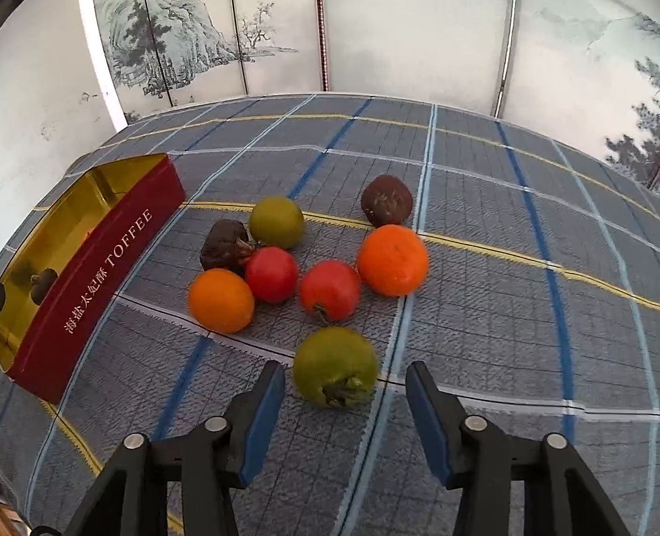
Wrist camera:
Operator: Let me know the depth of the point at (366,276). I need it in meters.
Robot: 0.153 m from the camera.
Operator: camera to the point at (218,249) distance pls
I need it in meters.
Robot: I'd estimate 0.157 m.
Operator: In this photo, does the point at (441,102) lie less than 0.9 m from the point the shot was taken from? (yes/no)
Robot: Yes.
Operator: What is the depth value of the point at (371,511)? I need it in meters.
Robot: The camera is 0.091 m from the point at (371,511).
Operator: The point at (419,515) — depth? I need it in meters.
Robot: 0.086 m.
